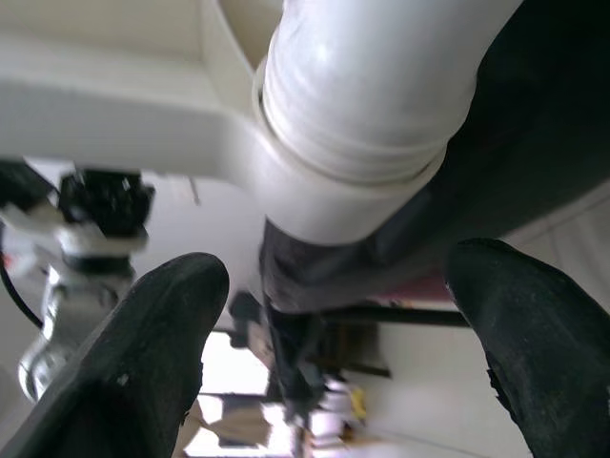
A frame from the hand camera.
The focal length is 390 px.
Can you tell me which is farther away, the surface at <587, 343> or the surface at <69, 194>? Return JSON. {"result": "surface at <69, 194>"}
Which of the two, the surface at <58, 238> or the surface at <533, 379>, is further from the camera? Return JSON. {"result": "surface at <58, 238>"}
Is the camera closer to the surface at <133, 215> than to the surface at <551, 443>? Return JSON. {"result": false}
